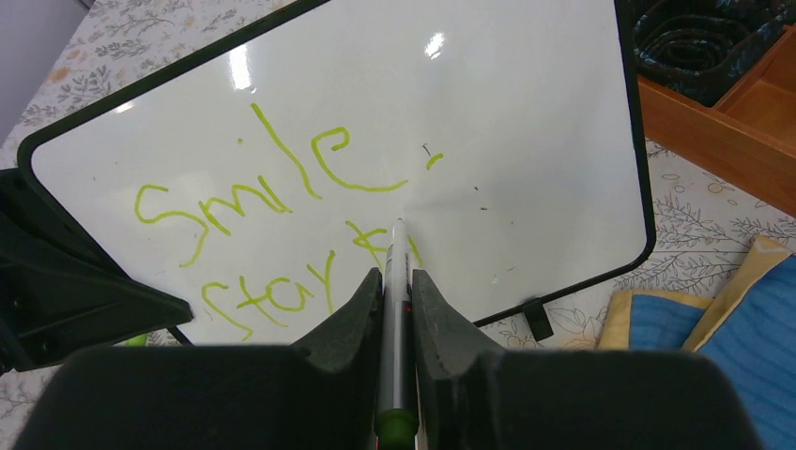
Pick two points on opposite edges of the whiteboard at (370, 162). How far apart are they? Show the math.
Actual size: about 31.8 cm
Edges: (55, 200), (630, 132)
Size in pixels = sqrt((630 - 55)^2 + (200 - 132)^2) = 579 px
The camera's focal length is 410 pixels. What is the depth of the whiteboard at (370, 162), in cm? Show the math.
Depth = focal length * actual size / size in pixels = 410 * 31.8 / 579 = 22.5 cm
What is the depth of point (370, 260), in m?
0.250
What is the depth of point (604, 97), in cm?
21.7
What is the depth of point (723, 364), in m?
0.227
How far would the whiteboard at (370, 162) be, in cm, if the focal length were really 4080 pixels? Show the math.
Depth = focal length * actual size / size in pixels = 4080 * 31.8 / 579 = 224.1 cm
